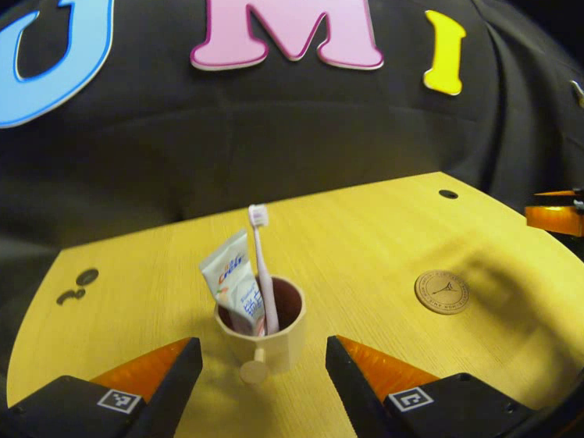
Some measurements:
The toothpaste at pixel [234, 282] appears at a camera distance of 17.1 cm.
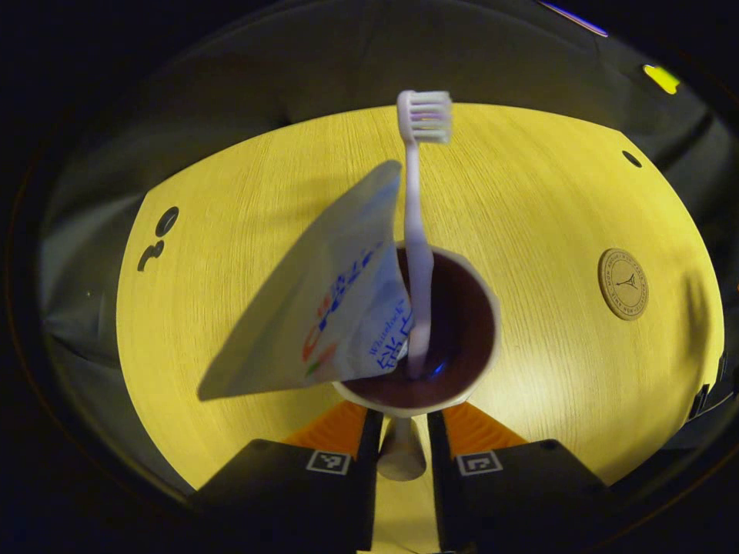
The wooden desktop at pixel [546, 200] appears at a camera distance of 20.6 cm.
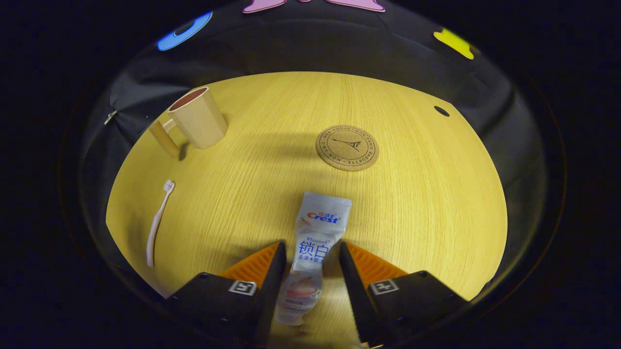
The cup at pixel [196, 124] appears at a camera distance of 17.2 cm.
